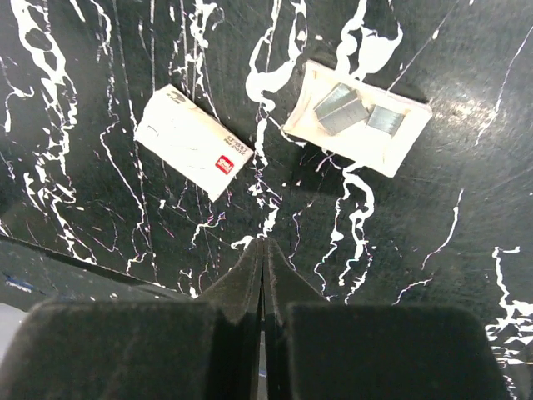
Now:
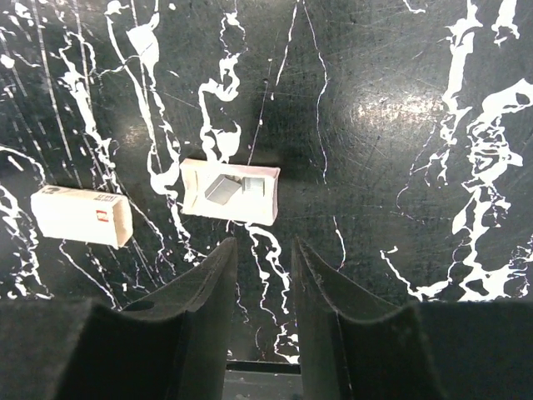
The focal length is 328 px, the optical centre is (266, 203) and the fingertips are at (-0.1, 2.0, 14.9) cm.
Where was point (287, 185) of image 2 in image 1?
[425, 133]
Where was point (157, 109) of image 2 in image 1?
out of view
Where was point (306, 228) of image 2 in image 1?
[419, 195]
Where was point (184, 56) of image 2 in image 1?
out of view
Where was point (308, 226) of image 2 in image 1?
[423, 192]
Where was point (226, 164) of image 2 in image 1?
[359, 82]
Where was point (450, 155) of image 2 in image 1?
out of view
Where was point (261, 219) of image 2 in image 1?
[378, 166]
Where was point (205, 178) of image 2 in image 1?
[322, 94]
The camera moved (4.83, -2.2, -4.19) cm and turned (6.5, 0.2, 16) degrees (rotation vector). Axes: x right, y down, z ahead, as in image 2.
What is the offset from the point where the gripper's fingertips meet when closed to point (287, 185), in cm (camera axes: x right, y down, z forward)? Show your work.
Same point in image 1: (425, 133)
Lens distortion: small
Without the rotation = (425, 133) rotated by (-6.5, -0.2, -16) degrees = (400, 131)
Shift in x = 400 − 287 = 113 px
Pixels from centre = 400 − 266 = 134 px
Depth = (focal length × move right − pixels from centre × move ahead) / shift = (328 × 4.83 − 134 × (-4.19)) / 113 = (1584.24 − (-561.46)) / 113 = 2145.7 / 113 = 19.0 cm
Right of the camera = (x − centre x) × depth / focal length = (287 − 266) × 19.0 / 328 = 1.2 cm
Down from the camera = (y − centre y) × depth / focal length = (185 − 203) × 19.0 / 328 = -1.0 cm
From the fingertips = (right, down, depth) − fingertips = (1.2, -1.0, 19.0) − (-0.1, 2.0, 14.9) = (1.3, -3.0, 4.1) cm
Between the fingers? no
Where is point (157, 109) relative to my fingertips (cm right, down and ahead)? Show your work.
Same point in image 1: out of view, so can't triangulate
Depth ≈ 17.5 cm
Right of the camera = (x − centre x) × depth / focal length = (157 − 266) × 17.5 / 328 = -5.8 cm
Down from the camera = (y − centre y) × depth / focal length = (109 − 203) × 17.5 / 328 = -5.0 cm
From the fingertips = (right, down, depth) − fingertips = (-5.8, -5.0, 17.5) − (-0.1, 2.0, 14.9) = (-5.7, -7.0, 2.6) cm
Between the fingers? no
